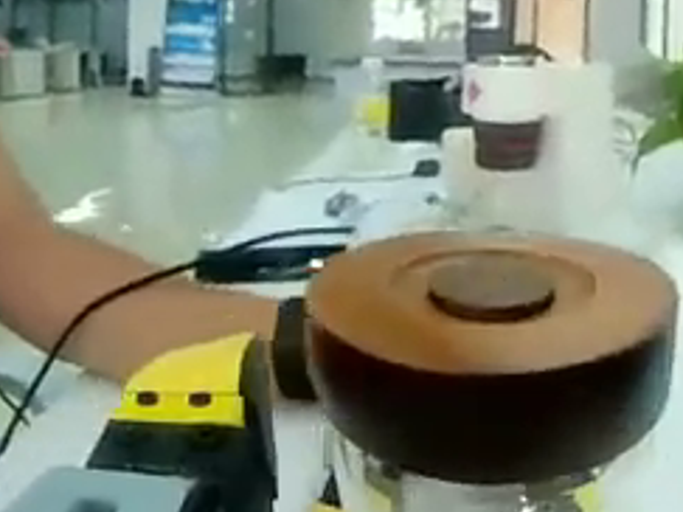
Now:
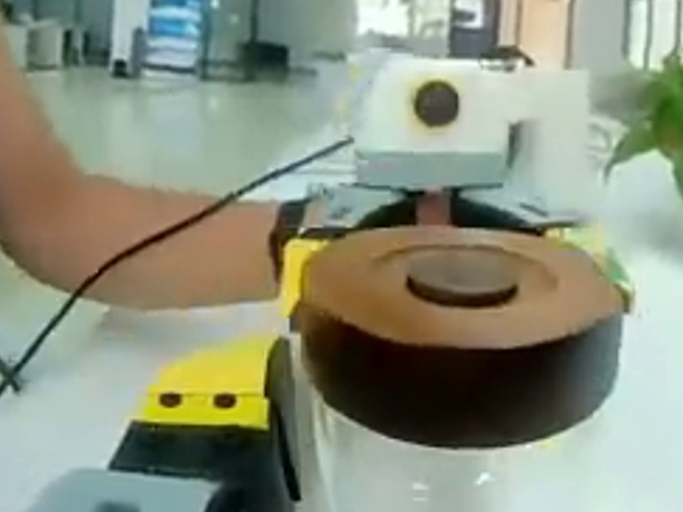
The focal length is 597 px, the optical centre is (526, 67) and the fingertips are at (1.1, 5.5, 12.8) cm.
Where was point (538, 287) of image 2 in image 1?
[575, 295]
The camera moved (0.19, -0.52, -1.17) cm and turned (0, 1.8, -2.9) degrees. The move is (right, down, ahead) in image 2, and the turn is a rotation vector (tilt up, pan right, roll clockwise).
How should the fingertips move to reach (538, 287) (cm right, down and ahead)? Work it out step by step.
In image 1: (575, 295)
Lens distortion: too large to triangulate
Estimated depth: about 12.0 cm
Right of the camera: about 0.2 cm
Down from the camera: about 4.6 cm
From the fingertips = (right, down, depth) - fingertips = (0.2, 4.6, 12.0) - (1.1, 5.5, 12.8) = (-0.9, -0.9, -0.8) cm
Between the fingers? yes
